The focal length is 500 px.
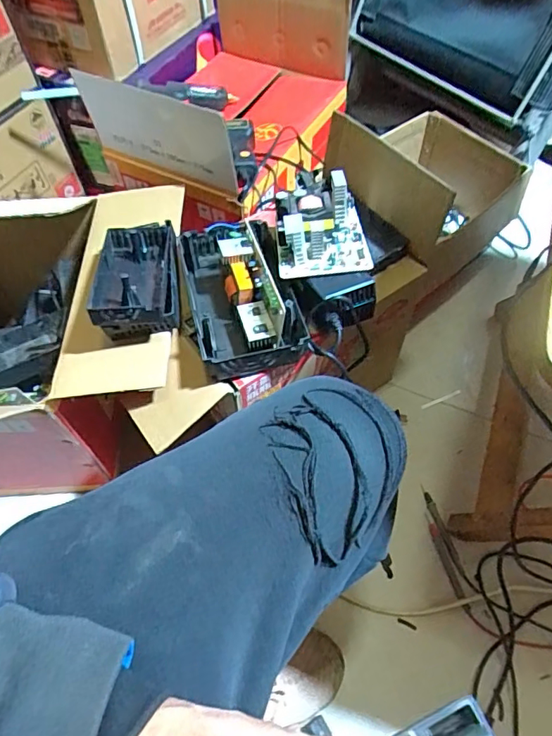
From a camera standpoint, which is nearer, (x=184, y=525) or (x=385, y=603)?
(x=184, y=525)

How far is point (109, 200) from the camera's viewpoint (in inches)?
31.04

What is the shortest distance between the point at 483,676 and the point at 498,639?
0.05m

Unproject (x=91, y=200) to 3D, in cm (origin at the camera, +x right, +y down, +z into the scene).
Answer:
(-27.5, -24.9, 75.1)

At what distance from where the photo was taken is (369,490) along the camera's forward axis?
32.9 centimetres

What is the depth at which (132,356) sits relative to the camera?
611 mm

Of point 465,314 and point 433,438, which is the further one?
point 465,314

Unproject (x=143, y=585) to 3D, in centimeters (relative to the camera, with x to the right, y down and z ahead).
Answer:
(-7.9, 13.0, 30.3)

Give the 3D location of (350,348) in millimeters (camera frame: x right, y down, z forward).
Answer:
(105, -27, 706)

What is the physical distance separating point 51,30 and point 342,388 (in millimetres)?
839

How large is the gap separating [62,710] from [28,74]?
3.139 ft

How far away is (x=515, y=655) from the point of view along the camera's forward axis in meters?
0.66

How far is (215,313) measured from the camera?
0.64 metres

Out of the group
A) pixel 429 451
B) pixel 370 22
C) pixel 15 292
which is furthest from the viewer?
pixel 370 22

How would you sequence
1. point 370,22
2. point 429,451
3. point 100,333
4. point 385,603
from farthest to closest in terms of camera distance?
point 370,22 → point 429,451 → point 385,603 → point 100,333

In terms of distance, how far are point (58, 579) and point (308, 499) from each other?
0.16m

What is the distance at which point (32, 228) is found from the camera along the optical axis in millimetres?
788

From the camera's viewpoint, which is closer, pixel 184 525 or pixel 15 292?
pixel 184 525

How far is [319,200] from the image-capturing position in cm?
63.7

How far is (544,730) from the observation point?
24.38 inches

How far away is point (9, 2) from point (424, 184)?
0.71 metres

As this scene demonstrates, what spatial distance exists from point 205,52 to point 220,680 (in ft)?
3.51

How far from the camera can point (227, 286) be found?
0.62m
